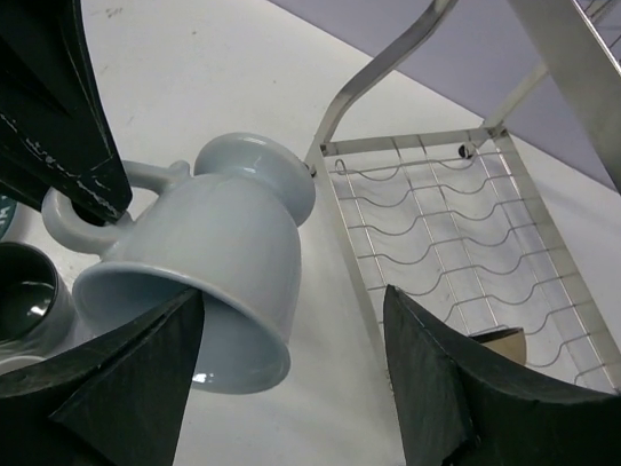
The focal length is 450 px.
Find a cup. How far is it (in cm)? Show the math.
Position in the image: (219, 234)
Edge pixels: (76, 307), (300, 247)
Size in the image = √((300 - 76)² + (307 - 247)²) = 232 px
Physical size ≈ 8.9 cm
Depth = focal length · physical size / size in the image = 450 · 8.9 / 232 = 17.3 cm
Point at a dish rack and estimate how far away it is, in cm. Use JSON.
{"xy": [442, 218], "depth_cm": 57.4}
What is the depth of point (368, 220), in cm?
55.2
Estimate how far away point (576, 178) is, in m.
0.719
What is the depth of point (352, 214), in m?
0.552
